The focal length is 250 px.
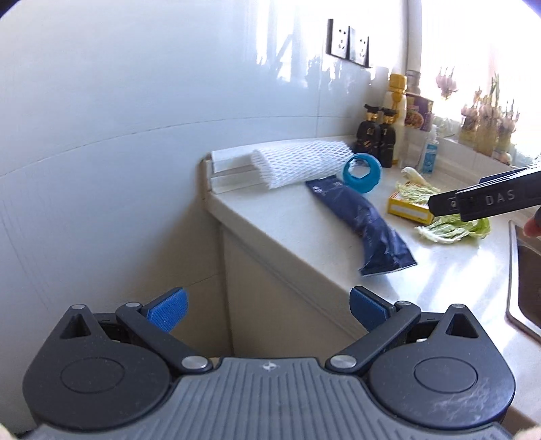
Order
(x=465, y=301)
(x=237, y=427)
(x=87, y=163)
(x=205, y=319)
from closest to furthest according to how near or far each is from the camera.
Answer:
(x=237, y=427), (x=465, y=301), (x=87, y=163), (x=205, y=319)

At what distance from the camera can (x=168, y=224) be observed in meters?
0.363

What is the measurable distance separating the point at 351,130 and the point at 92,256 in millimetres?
576

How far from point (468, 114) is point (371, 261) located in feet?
1.947

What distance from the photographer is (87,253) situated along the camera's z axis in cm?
29.1

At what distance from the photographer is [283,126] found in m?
0.419

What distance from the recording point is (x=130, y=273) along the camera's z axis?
35.0cm

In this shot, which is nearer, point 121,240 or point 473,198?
point 473,198

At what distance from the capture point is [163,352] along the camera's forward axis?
6.3 cm

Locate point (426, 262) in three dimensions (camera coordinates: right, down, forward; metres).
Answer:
(0.185, 0.038, 0.252)

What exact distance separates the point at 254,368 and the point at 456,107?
75.9 centimetres

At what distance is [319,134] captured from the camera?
48.3 centimetres

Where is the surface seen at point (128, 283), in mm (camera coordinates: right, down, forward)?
(-221, 84, 354)

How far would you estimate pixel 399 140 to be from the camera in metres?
0.532

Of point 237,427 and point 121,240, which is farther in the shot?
point 121,240

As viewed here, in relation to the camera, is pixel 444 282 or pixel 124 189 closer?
pixel 444 282

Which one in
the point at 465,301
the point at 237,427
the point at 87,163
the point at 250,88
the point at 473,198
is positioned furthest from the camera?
the point at 250,88

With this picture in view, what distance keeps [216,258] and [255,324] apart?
0.139 m

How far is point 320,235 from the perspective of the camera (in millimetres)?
295

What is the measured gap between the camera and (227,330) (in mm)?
541

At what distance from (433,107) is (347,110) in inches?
11.56

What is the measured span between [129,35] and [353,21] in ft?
1.504

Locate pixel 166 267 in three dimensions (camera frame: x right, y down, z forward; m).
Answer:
(-0.166, 0.061, 0.390)
